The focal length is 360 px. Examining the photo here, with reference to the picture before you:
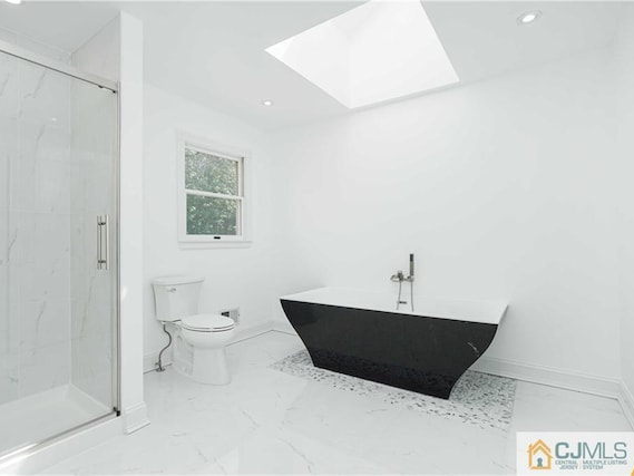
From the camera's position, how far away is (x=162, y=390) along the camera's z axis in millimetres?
2508

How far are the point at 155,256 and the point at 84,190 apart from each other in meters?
0.88

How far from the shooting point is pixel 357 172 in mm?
3679

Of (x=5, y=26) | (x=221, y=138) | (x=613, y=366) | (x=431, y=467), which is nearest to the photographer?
(x=431, y=467)

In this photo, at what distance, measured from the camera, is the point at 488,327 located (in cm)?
217

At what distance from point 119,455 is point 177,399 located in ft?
2.02

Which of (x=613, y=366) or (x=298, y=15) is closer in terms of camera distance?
(x=298, y=15)

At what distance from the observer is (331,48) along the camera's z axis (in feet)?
10.6

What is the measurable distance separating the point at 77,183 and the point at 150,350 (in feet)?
4.75

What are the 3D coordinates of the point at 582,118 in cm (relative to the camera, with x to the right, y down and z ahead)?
(190, -85, 266)

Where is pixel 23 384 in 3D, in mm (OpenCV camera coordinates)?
(-1865, 929, 2207)

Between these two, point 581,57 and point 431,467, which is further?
point 581,57

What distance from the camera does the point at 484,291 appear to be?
299 cm

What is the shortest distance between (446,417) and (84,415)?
216 centimetres

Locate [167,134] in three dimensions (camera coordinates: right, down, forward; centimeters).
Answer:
(-132, -91, 311)

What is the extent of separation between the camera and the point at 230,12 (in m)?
2.11

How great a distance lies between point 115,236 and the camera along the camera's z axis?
2041mm

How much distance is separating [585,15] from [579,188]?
1111mm

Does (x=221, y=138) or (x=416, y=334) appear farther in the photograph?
(x=221, y=138)

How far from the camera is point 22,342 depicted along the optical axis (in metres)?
2.20

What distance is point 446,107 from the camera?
10.4 ft

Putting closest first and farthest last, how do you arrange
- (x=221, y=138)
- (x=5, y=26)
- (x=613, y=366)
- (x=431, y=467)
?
(x=431, y=467), (x=5, y=26), (x=613, y=366), (x=221, y=138)

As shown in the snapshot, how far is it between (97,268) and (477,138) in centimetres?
300
